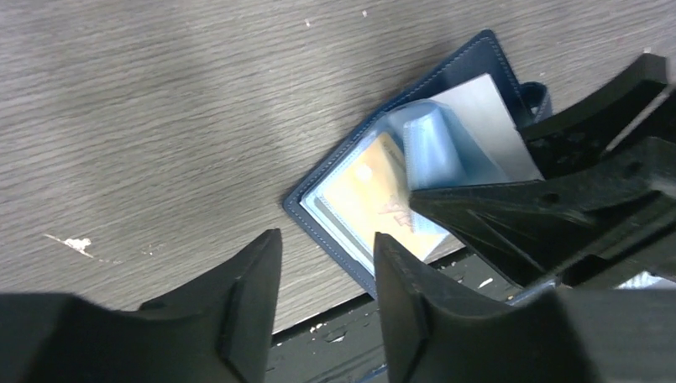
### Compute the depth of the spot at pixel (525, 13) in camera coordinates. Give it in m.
0.246 metres.

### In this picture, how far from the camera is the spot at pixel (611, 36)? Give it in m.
0.279 metres.

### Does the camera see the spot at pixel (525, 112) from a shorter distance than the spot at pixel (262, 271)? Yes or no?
No.

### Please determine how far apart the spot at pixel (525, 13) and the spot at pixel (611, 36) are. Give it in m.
0.090 metres.

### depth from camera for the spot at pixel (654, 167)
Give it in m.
0.124 metres.

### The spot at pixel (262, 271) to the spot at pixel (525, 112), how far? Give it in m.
0.185 metres.

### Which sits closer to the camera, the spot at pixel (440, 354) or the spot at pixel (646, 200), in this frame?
The spot at pixel (440, 354).

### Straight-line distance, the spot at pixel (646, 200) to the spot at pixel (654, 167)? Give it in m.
0.013 metres.

